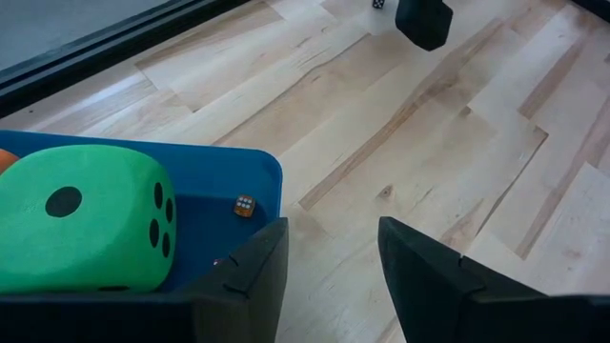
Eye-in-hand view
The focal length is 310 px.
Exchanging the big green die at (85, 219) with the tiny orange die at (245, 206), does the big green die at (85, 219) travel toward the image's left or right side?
right
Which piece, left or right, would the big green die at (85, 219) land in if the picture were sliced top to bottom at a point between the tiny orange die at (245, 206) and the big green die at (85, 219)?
left
